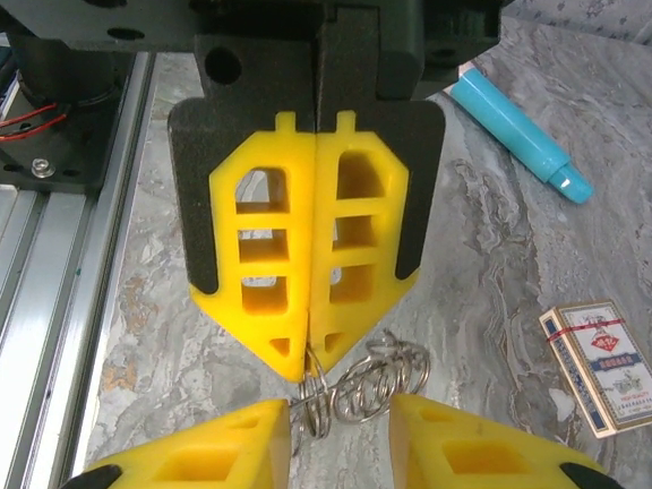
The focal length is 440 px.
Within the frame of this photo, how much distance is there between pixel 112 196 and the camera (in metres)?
0.311

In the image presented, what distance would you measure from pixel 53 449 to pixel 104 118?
23.0 centimetres

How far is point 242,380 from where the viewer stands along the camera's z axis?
0.846 feet

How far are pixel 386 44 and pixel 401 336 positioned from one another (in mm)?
242

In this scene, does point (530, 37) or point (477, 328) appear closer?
point (477, 328)

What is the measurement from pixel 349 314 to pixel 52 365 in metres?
0.215

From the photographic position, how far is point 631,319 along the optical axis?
1.144 feet

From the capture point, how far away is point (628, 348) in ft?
1.012

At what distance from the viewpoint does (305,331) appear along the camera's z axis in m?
0.101

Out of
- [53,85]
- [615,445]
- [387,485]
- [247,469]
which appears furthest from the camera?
[53,85]

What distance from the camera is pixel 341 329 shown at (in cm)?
10.3

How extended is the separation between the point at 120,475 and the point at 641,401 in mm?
336

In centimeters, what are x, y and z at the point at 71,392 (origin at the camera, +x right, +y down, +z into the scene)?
(-13.6, 7.9, 23.7)

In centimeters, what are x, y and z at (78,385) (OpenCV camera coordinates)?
(-13.4, 7.6, 24.0)

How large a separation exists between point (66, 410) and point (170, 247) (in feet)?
0.367

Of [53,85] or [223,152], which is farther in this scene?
[53,85]

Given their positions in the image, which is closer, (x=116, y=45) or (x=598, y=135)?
(x=116, y=45)

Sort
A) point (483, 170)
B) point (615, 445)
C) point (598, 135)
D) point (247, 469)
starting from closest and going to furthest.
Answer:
point (247, 469), point (615, 445), point (483, 170), point (598, 135)

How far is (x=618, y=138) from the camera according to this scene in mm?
499

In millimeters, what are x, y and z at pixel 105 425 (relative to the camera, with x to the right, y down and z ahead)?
(-115, 94, 230)

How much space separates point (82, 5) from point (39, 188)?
0.894 feet

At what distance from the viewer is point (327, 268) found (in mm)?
95

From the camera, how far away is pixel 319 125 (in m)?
0.081
